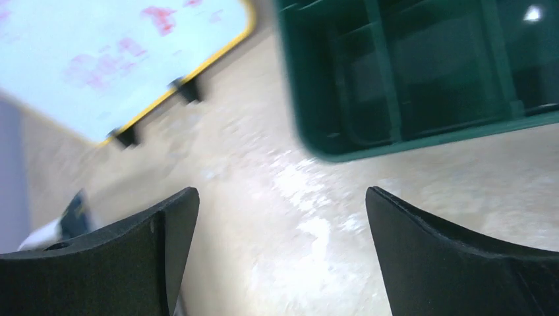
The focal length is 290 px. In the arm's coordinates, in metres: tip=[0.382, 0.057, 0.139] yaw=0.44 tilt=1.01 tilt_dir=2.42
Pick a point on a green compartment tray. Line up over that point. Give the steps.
Green compartment tray: pixel (422, 66)
Going straight down, the gripper lands at: (360, 177)
Gap right in the image ~ 0.052 m
Gap up in the image ~ 0.092 m
Image right, in the arm's axes = (cos(yaw), sin(yaw)) = (cos(0.44), sin(0.44)) = (0.905, 0.426)
Image up, in the arm's axes = (-sin(yaw), cos(yaw)) = (-0.426, 0.905)
Move = gap right * image right + gap up * image up = 0.052 * (0.905, 0.426) + 0.092 * (-0.426, 0.905) = (0.008, 0.105) m
New position = tip + move = (0.382, 0.057) + (0.008, 0.105) = (0.390, 0.162) m
Distance to move = sqrt(0.008**2 + 0.105**2) = 0.105 m
Lined up already (within 0.02 m)? 0.105 >= 0.02, so no
